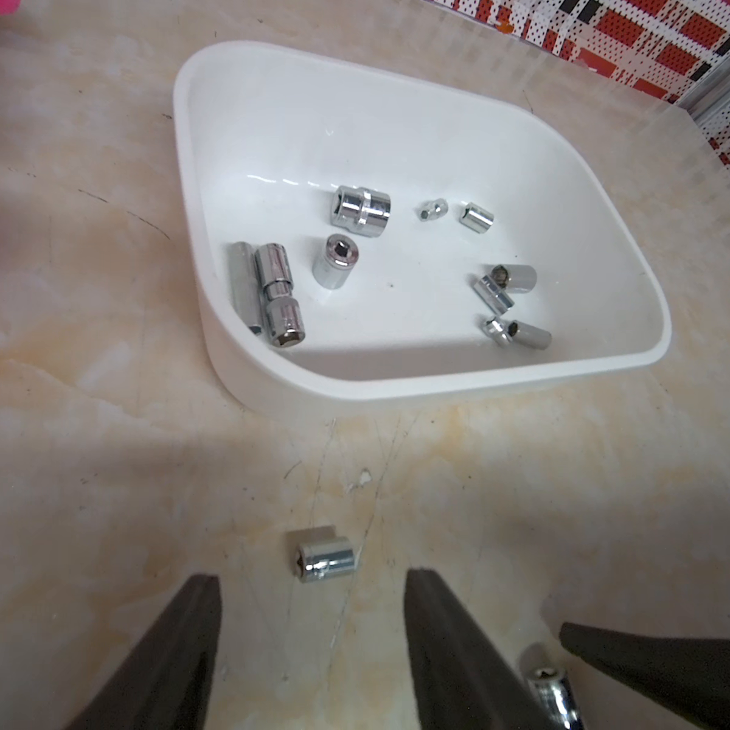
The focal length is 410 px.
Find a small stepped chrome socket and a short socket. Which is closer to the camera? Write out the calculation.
Small stepped chrome socket: pixel (282, 310), depth: about 19.3 cm
Short socket: pixel (359, 211), depth: about 23.3 cm
Compare the depths: 19.3 < 23.3
Closer to the camera: small stepped chrome socket
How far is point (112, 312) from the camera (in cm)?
18.1
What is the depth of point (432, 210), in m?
0.273
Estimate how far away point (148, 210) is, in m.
0.208
